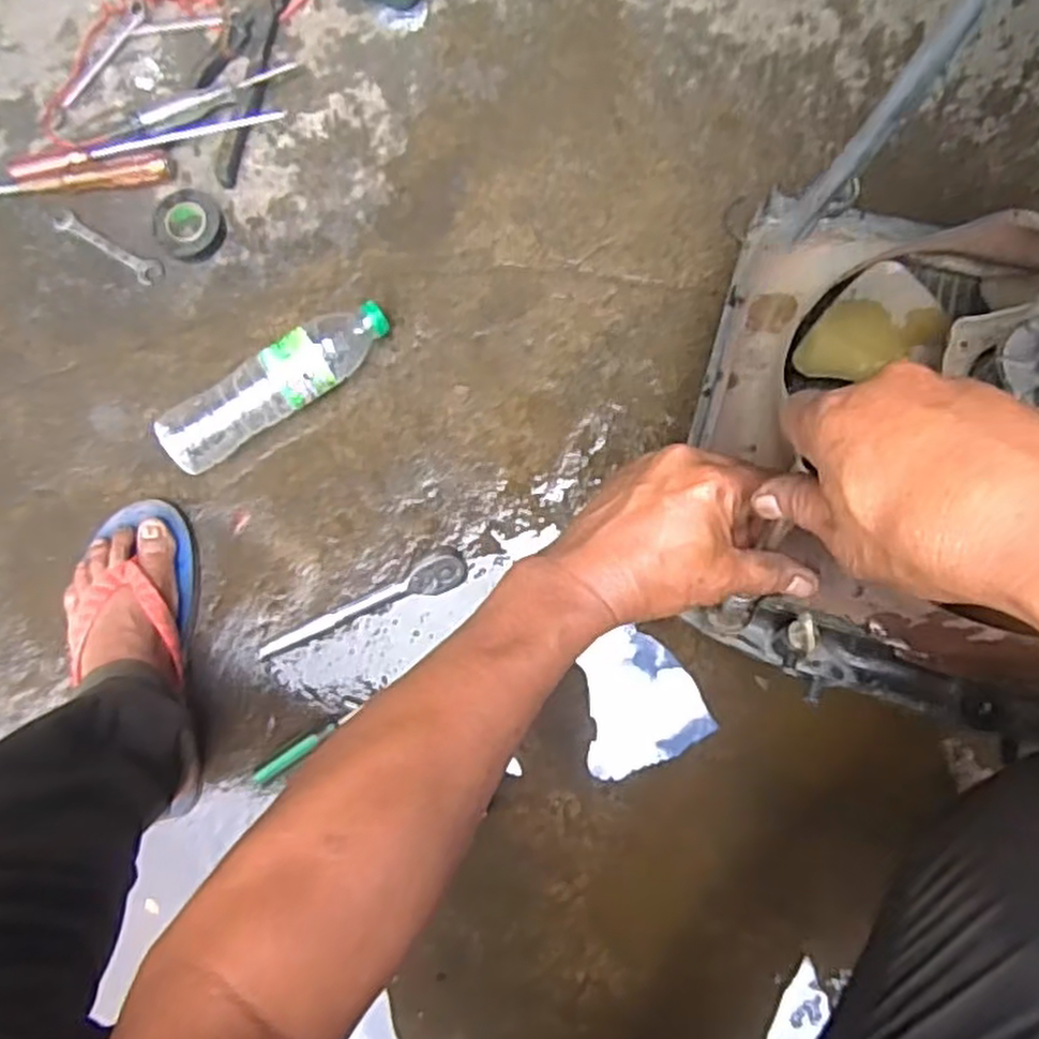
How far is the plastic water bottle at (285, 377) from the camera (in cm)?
71.7
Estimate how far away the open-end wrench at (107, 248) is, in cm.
77.3
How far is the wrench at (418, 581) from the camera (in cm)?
69.9
